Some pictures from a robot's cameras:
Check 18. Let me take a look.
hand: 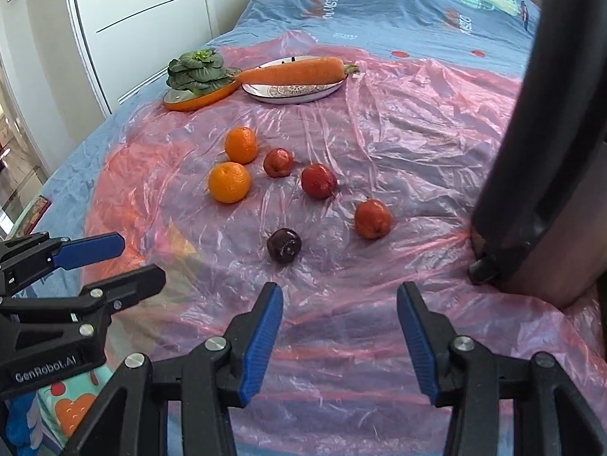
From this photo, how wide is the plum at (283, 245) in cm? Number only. 2.9
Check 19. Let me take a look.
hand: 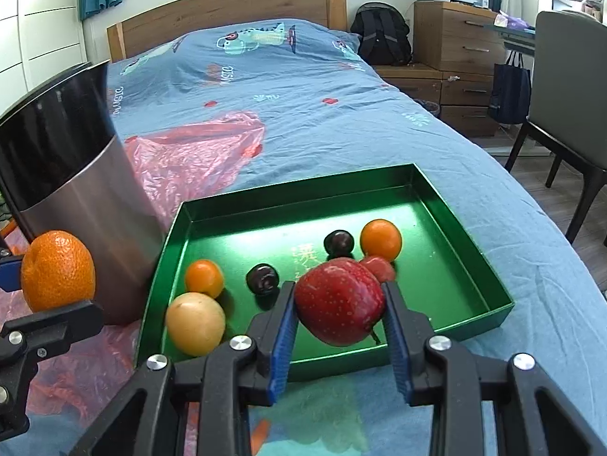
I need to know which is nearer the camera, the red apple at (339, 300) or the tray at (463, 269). red apple
